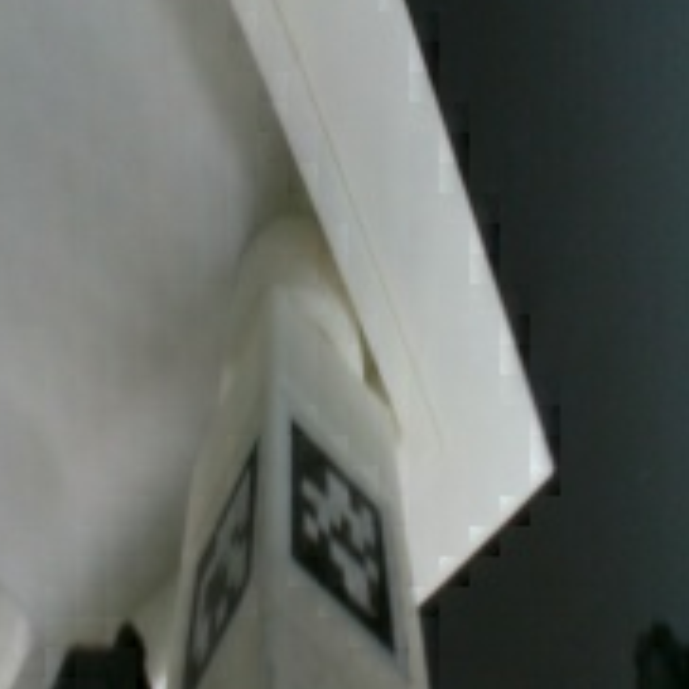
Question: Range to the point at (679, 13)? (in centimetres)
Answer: 14.9

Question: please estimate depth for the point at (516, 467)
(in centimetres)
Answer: 14.6

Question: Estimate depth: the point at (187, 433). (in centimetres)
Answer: 16.9

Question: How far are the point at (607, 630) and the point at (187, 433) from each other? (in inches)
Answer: 5.5

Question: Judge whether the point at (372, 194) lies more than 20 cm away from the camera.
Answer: nope

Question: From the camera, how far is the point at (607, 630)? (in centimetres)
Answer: 19.8

